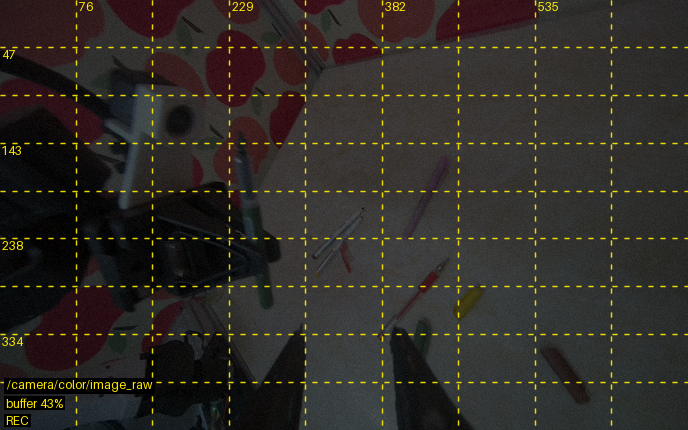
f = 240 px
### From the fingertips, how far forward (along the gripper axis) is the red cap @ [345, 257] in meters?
0.275

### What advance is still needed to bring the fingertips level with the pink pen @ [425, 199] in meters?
0.270

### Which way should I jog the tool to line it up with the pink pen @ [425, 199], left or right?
right

